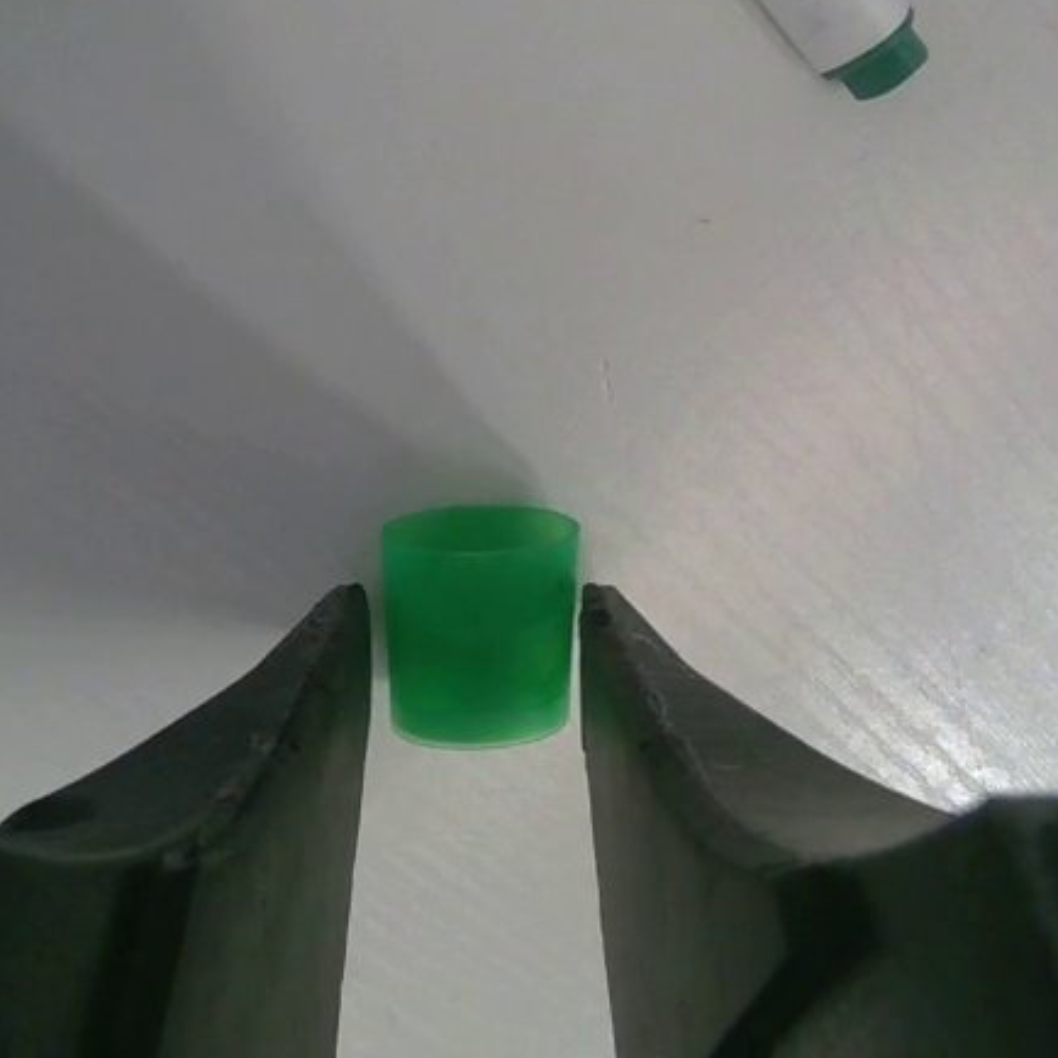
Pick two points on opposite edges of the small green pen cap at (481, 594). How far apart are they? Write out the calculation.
True span ≈ 3.3 cm
Endpoints: (481, 505), (481, 749)
Span in pixels = 749 - 505 = 244 px
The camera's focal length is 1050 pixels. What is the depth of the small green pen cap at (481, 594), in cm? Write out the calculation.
Depth = focal length * true span / span in pixels = 1050 * 3.3 / 244 = 14.2 cm
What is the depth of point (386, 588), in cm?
14.4
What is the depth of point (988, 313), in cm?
14.7
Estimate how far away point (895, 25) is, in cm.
12.3
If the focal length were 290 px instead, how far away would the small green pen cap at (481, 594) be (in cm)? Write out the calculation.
Depth = focal length * true span / span in pixels = 290 * 3.3 / 244 = 3.9 cm
